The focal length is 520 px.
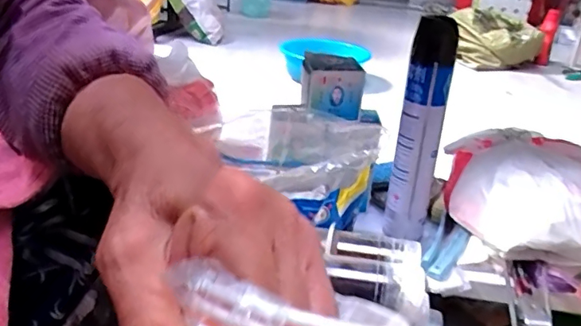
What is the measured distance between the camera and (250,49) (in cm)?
285.8

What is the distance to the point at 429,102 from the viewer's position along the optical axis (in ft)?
2.39

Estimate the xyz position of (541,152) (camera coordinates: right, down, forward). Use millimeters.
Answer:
(384, -16, 772)

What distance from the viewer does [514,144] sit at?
0.79 metres

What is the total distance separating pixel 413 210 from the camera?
0.82 meters

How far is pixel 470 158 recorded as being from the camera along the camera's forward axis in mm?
833

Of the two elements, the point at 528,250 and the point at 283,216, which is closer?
the point at 283,216

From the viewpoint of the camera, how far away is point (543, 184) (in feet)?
2.34

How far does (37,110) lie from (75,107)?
0.02 m

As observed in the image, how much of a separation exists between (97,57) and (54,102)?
32 millimetres

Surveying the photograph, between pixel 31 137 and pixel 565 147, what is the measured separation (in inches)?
29.18

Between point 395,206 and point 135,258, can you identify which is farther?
point 395,206

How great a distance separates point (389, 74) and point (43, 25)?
2.17m

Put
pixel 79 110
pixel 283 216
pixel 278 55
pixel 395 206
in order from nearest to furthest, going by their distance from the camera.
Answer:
pixel 283 216, pixel 79 110, pixel 395 206, pixel 278 55

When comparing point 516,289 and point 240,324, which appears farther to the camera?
point 516,289

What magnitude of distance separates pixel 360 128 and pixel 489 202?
23.0 centimetres

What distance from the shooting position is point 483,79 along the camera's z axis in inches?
106.52

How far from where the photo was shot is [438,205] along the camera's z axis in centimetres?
85.5

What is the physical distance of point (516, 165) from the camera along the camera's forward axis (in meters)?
0.74

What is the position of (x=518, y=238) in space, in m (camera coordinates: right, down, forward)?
(0.314, 0.103, 0.700)

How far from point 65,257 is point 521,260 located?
617mm

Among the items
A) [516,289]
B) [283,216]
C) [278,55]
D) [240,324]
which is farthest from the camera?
[278,55]

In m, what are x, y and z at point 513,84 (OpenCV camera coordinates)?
(1.125, -0.395, 2.540)
